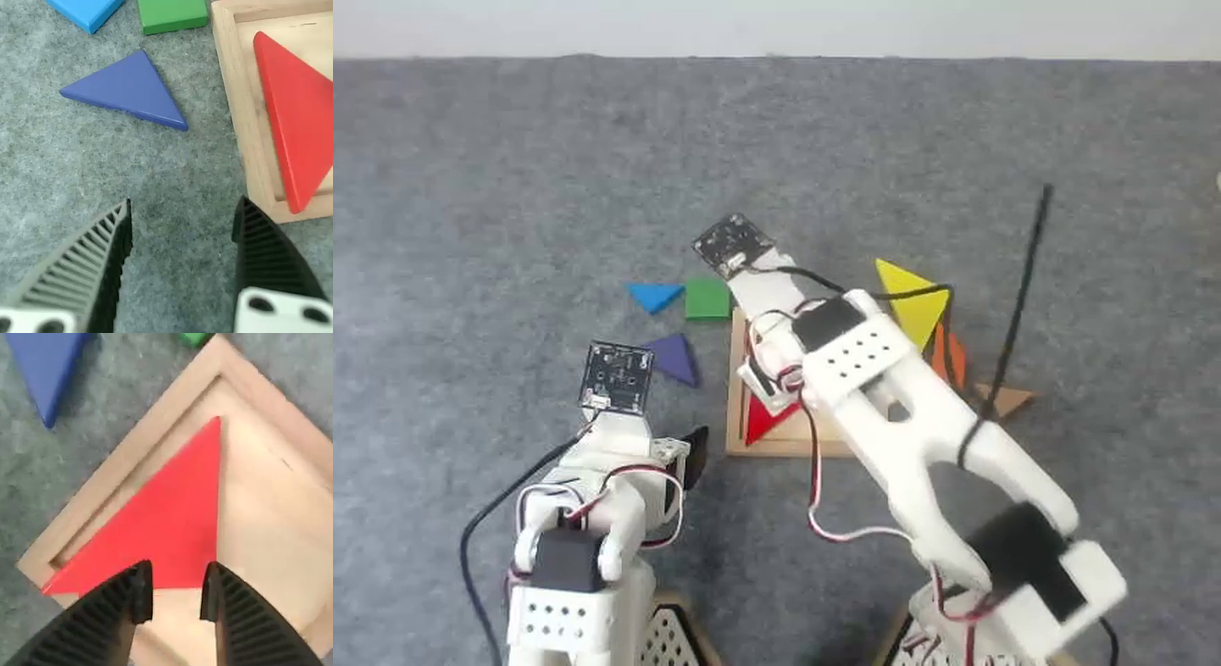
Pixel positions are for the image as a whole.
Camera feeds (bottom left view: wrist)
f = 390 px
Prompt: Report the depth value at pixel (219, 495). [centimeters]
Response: Maybe 16.5 centimeters.

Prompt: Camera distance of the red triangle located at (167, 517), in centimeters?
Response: Looks like 16.2 centimeters.

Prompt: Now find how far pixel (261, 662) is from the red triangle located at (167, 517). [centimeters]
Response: Around 8.5 centimeters.

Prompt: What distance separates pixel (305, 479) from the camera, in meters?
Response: Approximately 0.166 meters.

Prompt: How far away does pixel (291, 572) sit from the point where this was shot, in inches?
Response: About 6.8 inches.

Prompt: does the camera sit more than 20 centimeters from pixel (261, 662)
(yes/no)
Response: no

